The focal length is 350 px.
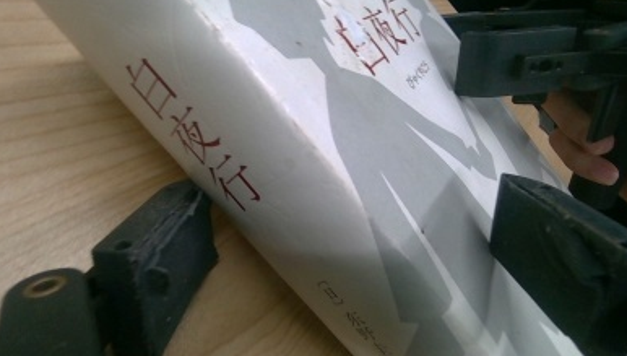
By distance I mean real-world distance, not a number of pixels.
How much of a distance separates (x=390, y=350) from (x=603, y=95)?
0.15m

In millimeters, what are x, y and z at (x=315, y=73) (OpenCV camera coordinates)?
(1, -22, 76)

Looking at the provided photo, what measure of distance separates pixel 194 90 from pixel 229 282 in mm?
61

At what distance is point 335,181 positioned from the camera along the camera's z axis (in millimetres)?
69

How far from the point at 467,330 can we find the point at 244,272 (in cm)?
6.4

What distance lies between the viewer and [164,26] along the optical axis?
6.3cm

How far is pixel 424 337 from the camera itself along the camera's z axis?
0.08 metres

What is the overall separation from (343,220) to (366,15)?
0.209 ft

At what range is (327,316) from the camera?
0.09 meters

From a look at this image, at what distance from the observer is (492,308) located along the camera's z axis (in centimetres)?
8.5

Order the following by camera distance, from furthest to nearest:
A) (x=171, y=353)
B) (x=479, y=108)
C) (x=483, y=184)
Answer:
(x=479, y=108), (x=483, y=184), (x=171, y=353)

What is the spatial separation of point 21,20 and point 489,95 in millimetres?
155

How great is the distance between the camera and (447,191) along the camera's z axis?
0.09 m

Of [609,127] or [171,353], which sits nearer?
[171,353]

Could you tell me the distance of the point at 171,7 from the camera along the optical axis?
62 millimetres

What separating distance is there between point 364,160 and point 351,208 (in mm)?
12

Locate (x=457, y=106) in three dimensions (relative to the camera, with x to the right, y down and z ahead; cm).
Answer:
(5.1, -2.5, 12.4)

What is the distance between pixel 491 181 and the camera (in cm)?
11.5

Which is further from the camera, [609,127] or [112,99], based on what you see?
[609,127]

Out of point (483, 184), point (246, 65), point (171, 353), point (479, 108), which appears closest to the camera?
point (246, 65)

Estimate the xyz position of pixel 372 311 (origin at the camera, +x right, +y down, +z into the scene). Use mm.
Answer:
(13, 29, 77)

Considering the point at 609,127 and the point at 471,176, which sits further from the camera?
the point at 609,127

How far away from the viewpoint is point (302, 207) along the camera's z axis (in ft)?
0.23
